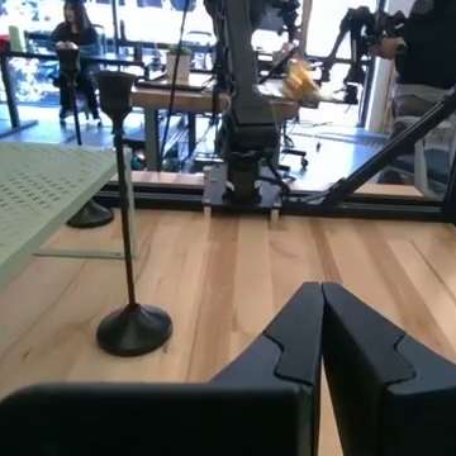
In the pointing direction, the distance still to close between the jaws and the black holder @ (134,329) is 236mm.
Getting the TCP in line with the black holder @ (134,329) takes 154mm left and 165mm down.
